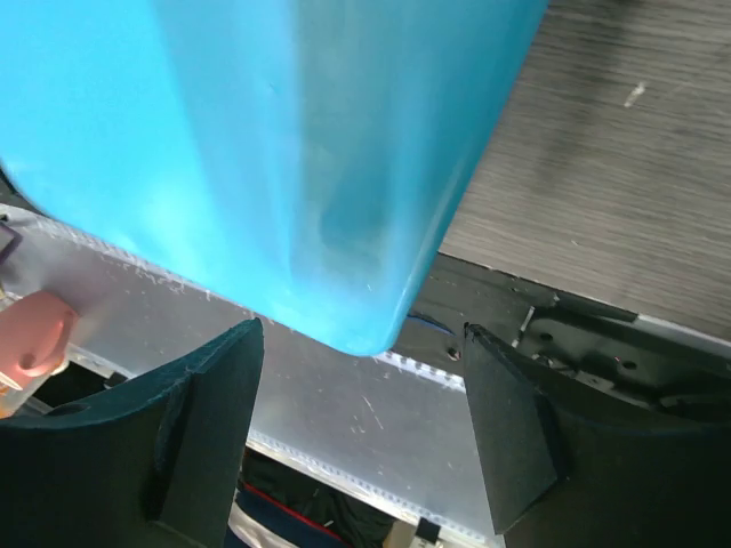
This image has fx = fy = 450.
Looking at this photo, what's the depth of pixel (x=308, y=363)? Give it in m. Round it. 0.39 m.
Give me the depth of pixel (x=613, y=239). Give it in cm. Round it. 18 cm.
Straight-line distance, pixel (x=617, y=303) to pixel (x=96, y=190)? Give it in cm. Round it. 23 cm.
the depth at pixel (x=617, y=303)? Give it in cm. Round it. 20 cm.
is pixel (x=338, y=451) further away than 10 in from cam Yes.
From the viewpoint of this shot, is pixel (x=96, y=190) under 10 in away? Yes.
